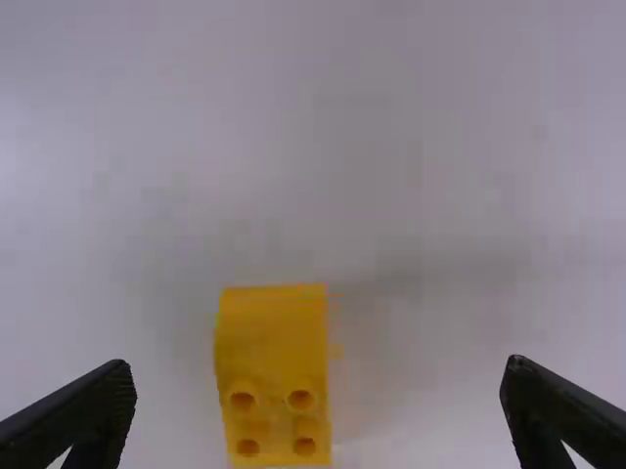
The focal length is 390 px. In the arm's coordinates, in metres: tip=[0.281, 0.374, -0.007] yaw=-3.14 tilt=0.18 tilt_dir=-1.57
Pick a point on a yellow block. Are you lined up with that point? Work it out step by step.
Yellow block: pixel (275, 376)
Spot straight below the gripper: (317, 366)
Error right in the picture ≈ -0.011 m
Error up in the picture ≈ -0.002 m
Picture right, in the arm's axes = (cos(yaw), sin(yaw)) = (cos(-3.14), sin(-3.14)) = (-1.000, -0.002)
Picture up, in the arm's axes = (-sin(yaw), cos(yaw)) = (0.002, -1.000)
Move = error right × picture right + error up × picture up = -0.011 × (-1.000, -0.002) + (-0.002) × (0.002, -1.000) = (0.011, 0.002) m
Target = tip + move = (0.281, 0.374) + (0.011, 0.002) = (0.292, 0.376) m
Length of the move = √(0.011² + 0.002²) = 0.011 m
Lined up (within 0.02 m)? 0.011 < 0.02, so yes
